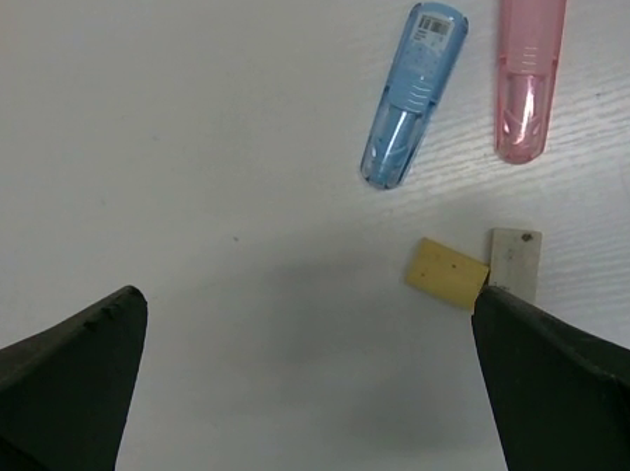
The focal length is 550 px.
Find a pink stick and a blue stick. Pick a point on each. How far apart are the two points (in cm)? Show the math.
Pink stick: at (529, 59), depth: about 22.7 cm
Blue stick: at (413, 97), depth: about 23.9 cm
Gap in the image plane: about 4.8 cm
Depth gap = 23.9 - 22.7 = 1.2 cm
Distance = sqrt(gap in the image plane^2 + depth gap^2) = sqrt(4.8^2 + 1.2^2) = 4.9 cm
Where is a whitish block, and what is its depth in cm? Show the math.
Location: (515, 261)
Opposite edges: (489, 262), (538, 267)
Span in pixels = sqrt((538 - 489)^2 + (267 - 262)^2) = 49 px
Actual span: about 2.0 cm
Depth = focal length * actual span / span in pixels = 550 * 2.0 / 49 = 22.4 cm
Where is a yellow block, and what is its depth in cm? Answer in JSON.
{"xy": [446, 272], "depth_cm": 23.8}
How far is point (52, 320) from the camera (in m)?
0.305
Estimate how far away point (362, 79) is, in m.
0.257
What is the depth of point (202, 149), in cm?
27.8
